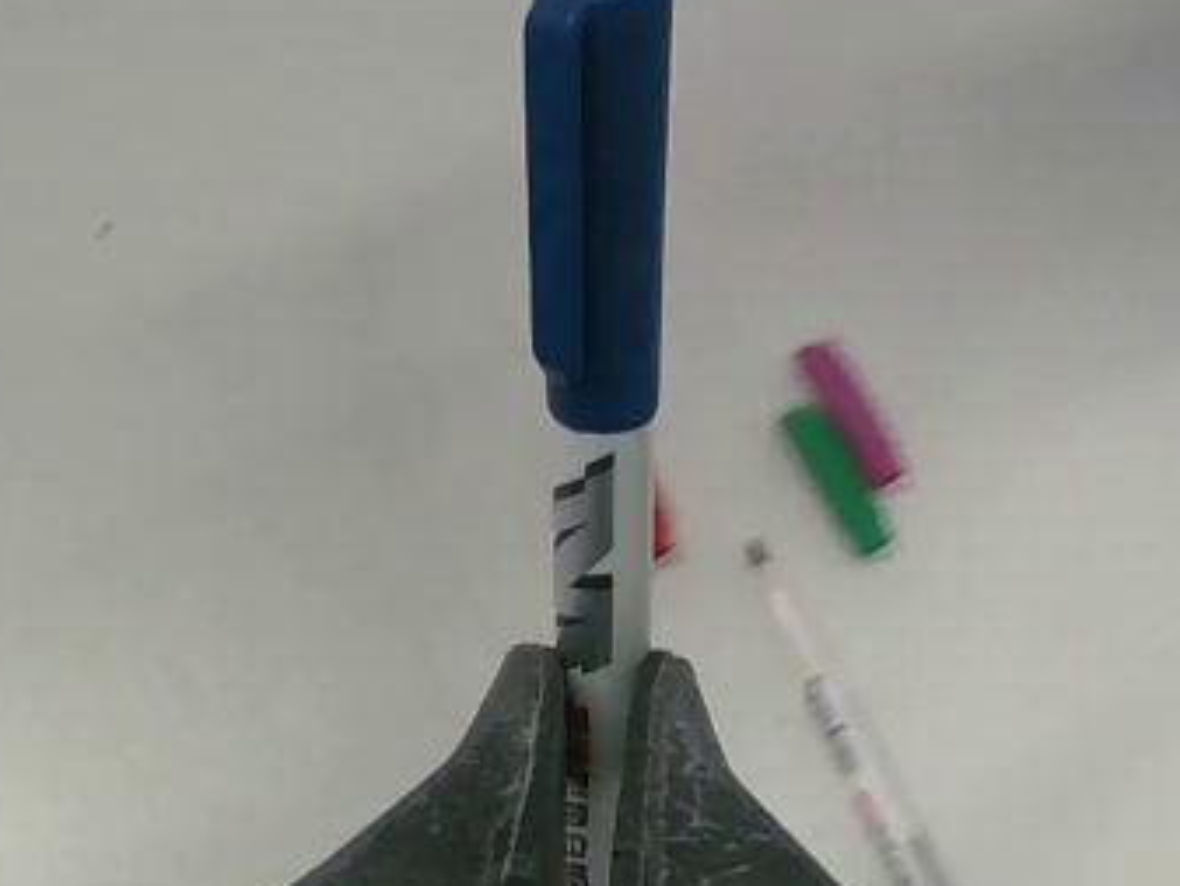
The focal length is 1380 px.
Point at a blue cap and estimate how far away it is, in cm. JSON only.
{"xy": [593, 40], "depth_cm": 10.7}
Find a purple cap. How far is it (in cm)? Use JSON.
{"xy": [828, 376], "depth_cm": 36.5}
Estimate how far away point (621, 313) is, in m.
0.121
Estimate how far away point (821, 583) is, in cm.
35.1
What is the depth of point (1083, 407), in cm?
38.7
